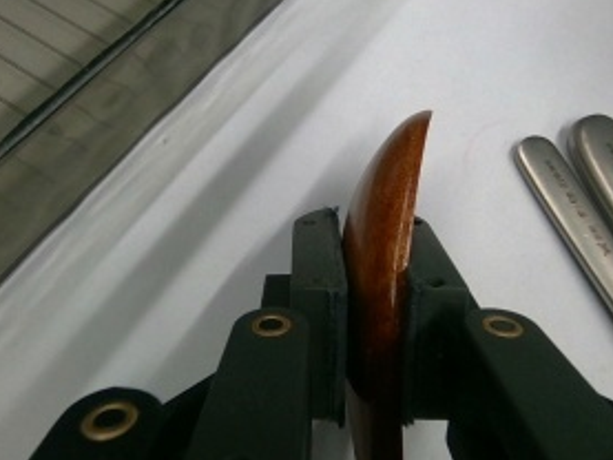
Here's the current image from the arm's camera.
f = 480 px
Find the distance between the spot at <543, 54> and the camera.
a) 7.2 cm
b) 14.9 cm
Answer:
b)
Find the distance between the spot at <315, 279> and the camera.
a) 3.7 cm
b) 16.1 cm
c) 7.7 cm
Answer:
c)
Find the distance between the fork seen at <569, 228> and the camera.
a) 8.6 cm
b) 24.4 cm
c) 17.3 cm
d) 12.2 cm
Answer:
d)
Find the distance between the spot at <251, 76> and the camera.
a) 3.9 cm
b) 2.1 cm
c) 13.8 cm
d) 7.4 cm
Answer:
c)
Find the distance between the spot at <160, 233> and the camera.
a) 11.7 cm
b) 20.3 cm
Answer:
a)
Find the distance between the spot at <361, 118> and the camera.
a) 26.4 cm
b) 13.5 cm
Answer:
b)
